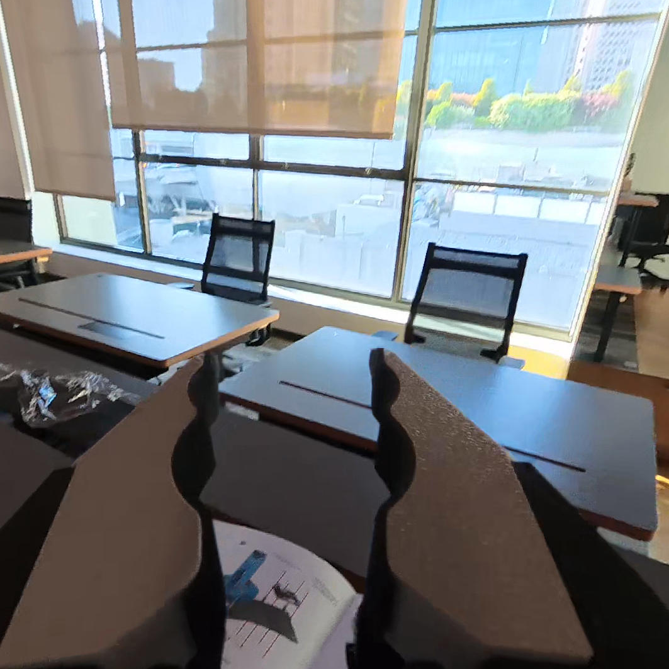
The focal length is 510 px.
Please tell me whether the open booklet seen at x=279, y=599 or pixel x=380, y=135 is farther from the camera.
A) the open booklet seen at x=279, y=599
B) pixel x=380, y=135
B
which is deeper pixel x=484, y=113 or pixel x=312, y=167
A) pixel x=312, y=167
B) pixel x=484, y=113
A
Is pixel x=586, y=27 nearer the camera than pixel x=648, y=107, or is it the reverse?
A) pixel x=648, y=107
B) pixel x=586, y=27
A
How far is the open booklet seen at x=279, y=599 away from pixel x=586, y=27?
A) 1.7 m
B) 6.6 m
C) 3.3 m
C
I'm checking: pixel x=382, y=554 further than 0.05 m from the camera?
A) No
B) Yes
B
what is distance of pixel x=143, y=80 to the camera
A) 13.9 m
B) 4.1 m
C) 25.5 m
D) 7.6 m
B
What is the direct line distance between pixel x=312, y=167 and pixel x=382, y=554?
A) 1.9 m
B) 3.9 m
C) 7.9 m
B
